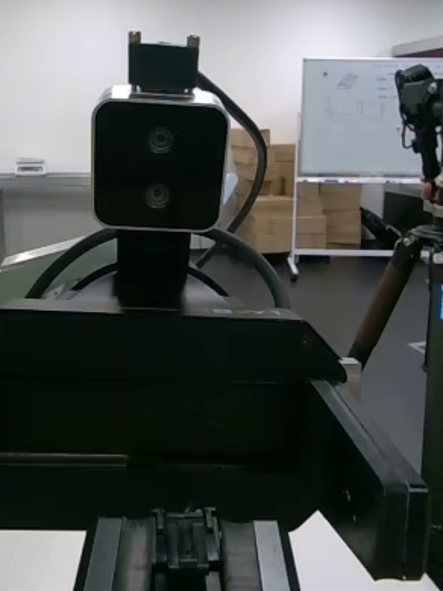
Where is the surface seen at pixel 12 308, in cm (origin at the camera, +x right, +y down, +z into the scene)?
(-6.0, 0.4, 17.0)

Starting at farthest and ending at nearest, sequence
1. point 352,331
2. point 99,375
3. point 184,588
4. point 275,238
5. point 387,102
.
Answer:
1. point 275,238
2. point 387,102
3. point 352,331
4. point 99,375
5. point 184,588

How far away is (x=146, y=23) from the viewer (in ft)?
17.273

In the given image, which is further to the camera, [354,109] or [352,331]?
[354,109]

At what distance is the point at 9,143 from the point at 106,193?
539.7 cm

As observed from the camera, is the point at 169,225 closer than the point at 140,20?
Yes

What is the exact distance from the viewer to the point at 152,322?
0.176m

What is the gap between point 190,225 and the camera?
7.47 inches

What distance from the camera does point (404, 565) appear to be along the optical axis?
0.385ft

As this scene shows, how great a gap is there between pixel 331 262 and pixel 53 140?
2784 millimetres

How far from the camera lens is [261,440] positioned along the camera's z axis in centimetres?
18.1

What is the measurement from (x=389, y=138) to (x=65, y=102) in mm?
2849

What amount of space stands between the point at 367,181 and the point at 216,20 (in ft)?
6.833

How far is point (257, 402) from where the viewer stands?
0.180 m

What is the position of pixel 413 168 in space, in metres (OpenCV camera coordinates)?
(1.657, -1.101, 5.151)

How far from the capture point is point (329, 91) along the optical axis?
16.384 feet

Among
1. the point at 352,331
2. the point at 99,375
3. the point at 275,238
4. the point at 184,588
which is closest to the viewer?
the point at 184,588

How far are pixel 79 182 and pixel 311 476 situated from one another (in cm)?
532.4

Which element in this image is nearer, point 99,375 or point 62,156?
point 99,375

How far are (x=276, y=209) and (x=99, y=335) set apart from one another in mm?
5282

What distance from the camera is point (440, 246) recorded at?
1.013m

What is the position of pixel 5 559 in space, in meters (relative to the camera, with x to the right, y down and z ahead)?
(-0.238, 0.291, 0.667)

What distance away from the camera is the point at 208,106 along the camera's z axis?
0.577 feet
